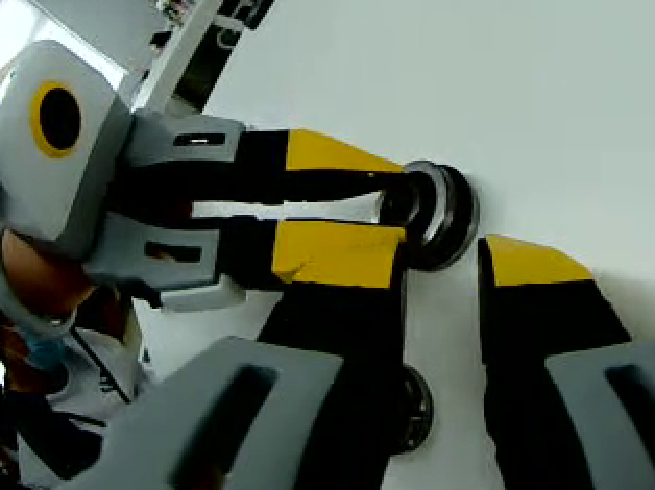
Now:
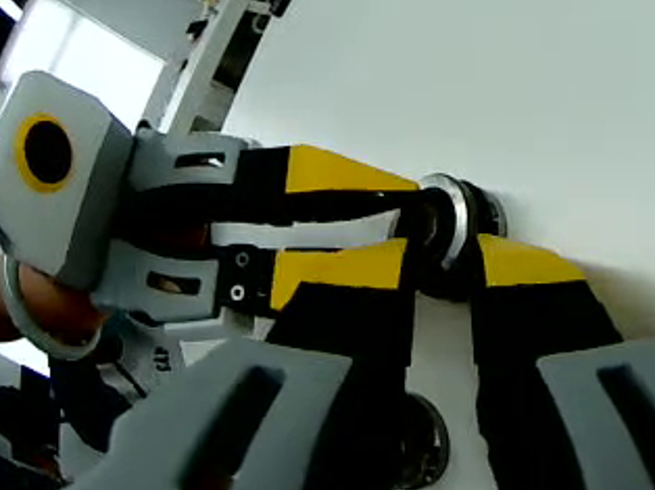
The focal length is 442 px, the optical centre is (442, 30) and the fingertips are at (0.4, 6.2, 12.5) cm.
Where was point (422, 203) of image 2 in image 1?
[407, 183]
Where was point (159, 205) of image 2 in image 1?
[157, 180]
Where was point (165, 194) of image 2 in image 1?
[164, 170]
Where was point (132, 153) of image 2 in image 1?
[131, 129]
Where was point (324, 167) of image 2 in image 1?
[320, 149]
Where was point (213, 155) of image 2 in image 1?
[212, 135]
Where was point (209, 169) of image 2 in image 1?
[209, 148]
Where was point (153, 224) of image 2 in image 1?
[149, 198]
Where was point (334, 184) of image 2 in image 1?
[330, 164]
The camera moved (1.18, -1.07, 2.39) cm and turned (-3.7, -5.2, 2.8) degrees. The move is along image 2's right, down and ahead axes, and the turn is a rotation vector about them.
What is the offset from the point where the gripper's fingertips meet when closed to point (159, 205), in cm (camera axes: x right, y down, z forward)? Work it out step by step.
In image 1: (157, 180)
Lens distortion: too large to triangulate
Depth by eye ≈ 13.8 cm
Right of the camera ≈ -11.1 cm
Down from the camera ≈ 6.9 cm
Offset = (right, down, depth) - fingertips = (-11.1, 6.9, 13.8) - (0.4, 6.2, 12.5) = (-11.5, 0.7, 1.3) cm
Between the fingers? no
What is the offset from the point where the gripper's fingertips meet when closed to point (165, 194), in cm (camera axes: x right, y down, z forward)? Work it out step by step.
In image 1: (164, 170)
Lens distortion: too large to triangulate
Depth by eye ≈ 13.8 cm
Right of the camera ≈ -10.7 cm
Down from the camera ≈ 6.4 cm
Offset = (right, down, depth) - fingertips = (-10.7, 6.4, 13.8) - (0.4, 6.2, 12.5) = (-11.1, 0.2, 1.3) cm
Between the fingers? no
